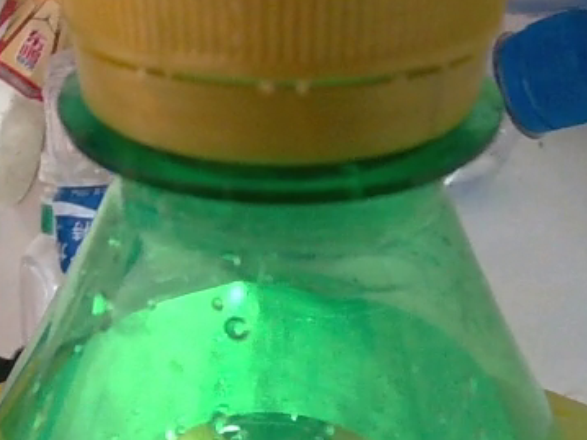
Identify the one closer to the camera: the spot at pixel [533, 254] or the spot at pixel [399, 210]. spot at pixel [399, 210]
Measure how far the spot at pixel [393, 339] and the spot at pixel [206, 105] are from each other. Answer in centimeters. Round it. 3
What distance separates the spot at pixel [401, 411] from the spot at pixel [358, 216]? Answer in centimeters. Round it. 2
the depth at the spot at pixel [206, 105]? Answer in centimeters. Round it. 6
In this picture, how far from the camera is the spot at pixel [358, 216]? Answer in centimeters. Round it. 6
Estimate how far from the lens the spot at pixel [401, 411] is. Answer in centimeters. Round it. 6
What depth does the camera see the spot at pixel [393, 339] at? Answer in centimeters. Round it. 7
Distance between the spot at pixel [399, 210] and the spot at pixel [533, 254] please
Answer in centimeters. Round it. 17
